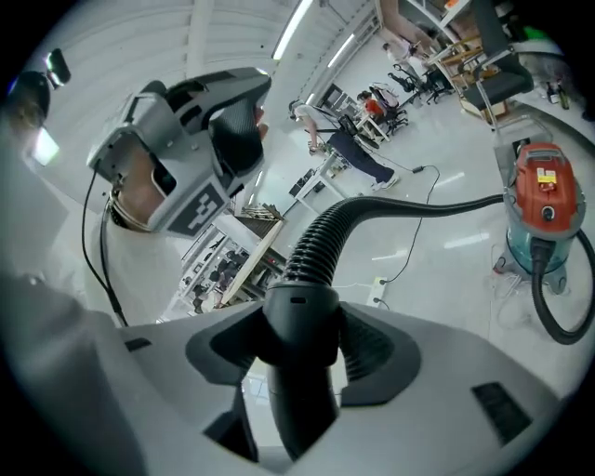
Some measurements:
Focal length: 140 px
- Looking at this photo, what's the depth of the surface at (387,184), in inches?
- 60.6 inches from the camera.
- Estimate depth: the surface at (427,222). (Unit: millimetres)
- 832 millimetres or so.
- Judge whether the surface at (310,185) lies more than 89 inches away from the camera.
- No
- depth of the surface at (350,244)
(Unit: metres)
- Close to 1.534 metres.
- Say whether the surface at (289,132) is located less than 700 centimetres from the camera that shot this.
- Yes
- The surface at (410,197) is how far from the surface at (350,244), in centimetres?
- I get 78.8 centimetres.
